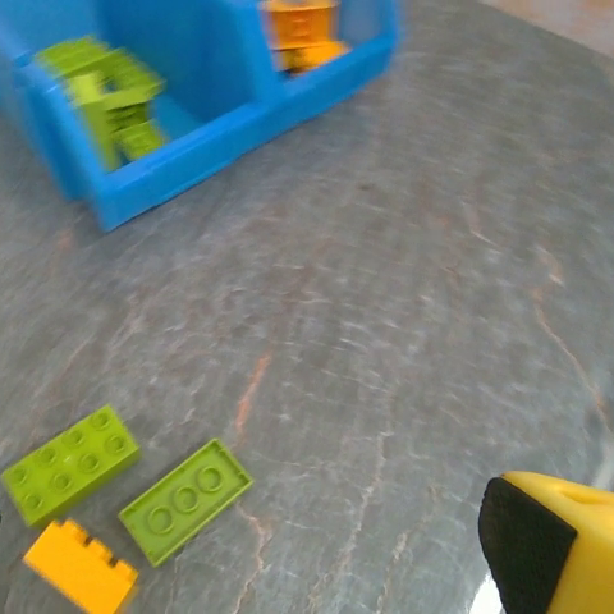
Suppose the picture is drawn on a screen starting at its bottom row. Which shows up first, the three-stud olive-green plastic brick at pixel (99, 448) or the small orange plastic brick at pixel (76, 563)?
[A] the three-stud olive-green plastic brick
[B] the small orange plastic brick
B
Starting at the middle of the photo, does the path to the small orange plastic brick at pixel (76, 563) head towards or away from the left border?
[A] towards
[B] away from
A
